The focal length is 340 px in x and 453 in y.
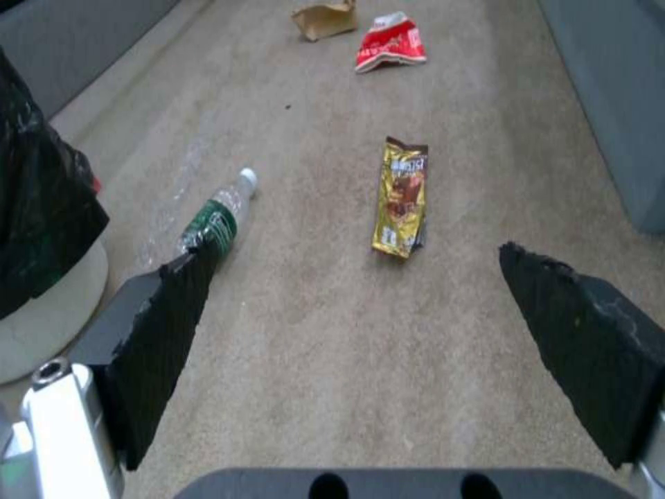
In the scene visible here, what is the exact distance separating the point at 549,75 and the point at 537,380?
1.731 feet

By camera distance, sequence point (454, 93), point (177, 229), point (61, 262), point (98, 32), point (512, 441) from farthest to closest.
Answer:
1. point (98, 32)
2. point (454, 93)
3. point (177, 229)
4. point (61, 262)
5. point (512, 441)

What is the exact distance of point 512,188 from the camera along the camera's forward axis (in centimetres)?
51.3

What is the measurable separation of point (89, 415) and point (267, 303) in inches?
15.92

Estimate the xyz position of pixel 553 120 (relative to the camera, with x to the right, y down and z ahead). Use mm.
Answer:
(386, -172, 589)

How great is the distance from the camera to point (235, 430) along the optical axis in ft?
1.22

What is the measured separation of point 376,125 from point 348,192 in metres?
0.16

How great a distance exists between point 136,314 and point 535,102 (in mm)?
728

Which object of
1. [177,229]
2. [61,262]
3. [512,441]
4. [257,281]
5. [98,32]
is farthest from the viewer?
[98,32]

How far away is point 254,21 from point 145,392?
1184mm

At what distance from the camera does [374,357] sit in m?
0.40

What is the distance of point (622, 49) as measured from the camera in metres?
0.46

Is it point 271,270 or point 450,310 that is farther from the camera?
point 271,270

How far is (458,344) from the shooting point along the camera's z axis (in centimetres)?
38.9

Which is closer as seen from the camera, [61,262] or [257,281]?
[61,262]

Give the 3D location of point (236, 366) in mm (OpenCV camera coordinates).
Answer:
(-119, 107, 413)

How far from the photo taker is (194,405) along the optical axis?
1.293ft

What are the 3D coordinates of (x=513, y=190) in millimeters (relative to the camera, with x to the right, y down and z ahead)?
(274, -69, 512)

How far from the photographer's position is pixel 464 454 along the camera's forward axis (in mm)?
327

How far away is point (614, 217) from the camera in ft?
1.50

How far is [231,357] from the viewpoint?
1.383ft

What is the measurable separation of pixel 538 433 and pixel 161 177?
2.232 ft

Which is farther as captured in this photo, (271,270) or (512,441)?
(271,270)
